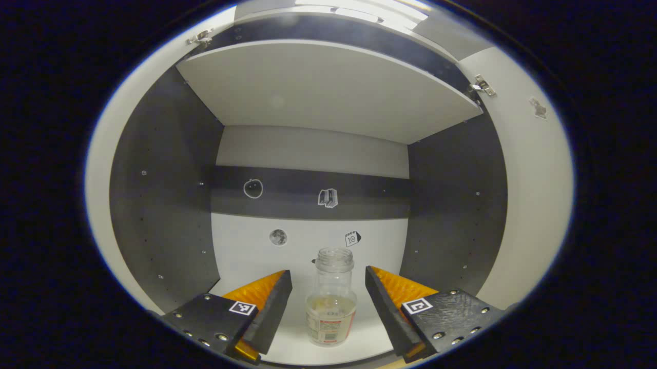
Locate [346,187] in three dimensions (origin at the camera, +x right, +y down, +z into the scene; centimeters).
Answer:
(4.5, 0.1, 39.3)

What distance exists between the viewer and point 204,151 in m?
0.26

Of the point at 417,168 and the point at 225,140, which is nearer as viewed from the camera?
the point at 225,140

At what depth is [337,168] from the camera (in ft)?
1.28

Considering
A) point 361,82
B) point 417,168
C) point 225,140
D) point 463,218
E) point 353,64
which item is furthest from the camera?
point 417,168

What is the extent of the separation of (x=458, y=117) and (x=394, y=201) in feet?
0.97

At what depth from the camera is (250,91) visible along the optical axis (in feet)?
0.71

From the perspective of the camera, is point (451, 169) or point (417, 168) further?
point (417, 168)

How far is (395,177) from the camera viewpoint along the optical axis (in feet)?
1.40

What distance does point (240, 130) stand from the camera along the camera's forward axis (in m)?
0.34

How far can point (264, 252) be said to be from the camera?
0.34 m

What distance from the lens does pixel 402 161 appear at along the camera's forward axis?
0.43 meters

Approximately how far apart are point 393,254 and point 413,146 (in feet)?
1.17

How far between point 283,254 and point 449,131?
505 millimetres

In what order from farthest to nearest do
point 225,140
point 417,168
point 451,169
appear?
point 417,168, point 225,140, point 451,169

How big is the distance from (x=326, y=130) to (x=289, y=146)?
0.10m

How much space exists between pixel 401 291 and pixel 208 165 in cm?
40.5

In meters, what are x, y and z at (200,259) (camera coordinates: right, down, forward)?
(-0.263, 0.169, 0.229)

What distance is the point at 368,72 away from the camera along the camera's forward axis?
17.0 cm

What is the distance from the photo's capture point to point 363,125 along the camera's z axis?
348 mm

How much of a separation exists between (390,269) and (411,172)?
13.01 inches

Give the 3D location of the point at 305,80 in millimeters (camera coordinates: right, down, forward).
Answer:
(-35, -184, 197)
